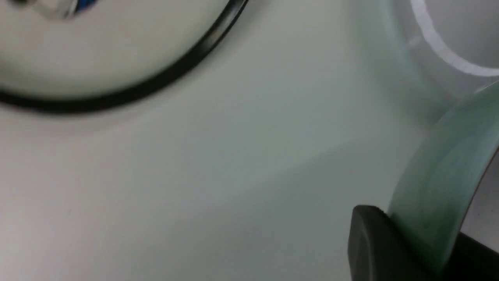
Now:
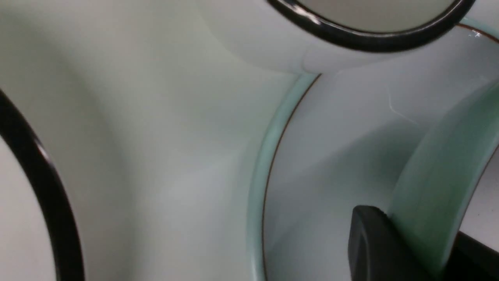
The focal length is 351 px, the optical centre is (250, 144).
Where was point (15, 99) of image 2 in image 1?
out of view
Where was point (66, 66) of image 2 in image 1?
out of view
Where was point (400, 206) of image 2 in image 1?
on the gripper
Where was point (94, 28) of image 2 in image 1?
out of view
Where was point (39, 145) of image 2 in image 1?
out of view
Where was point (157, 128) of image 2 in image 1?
out of view
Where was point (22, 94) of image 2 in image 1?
out of view
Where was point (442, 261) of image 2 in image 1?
on the gripper
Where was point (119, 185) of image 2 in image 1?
out of view
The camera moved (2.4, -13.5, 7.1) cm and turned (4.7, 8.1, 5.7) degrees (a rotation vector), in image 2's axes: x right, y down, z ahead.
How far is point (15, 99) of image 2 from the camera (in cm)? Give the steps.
In image 1: out of view, so can't triangulate
Depth ≈ 11.7 cm
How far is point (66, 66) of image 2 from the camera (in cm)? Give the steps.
In image 1: out of view, so can't triangulate
Depth ≈ 12.3 cm
